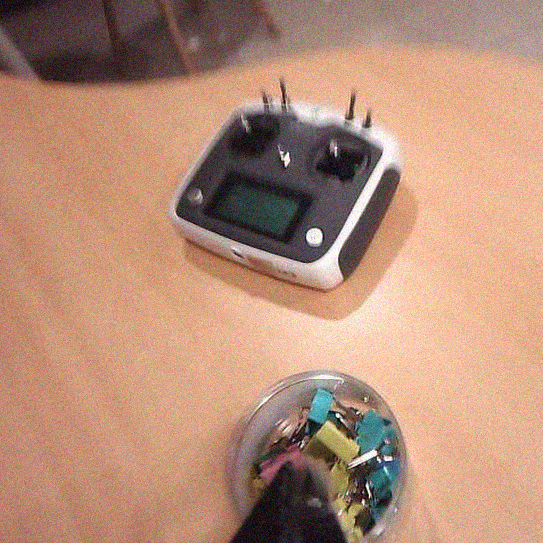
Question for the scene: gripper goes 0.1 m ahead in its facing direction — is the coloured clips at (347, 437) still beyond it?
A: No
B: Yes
B
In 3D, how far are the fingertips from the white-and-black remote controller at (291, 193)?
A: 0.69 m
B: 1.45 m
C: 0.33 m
C
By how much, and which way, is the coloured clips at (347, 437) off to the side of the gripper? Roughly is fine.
right 0.01 m
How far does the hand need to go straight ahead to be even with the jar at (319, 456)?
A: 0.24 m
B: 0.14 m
B
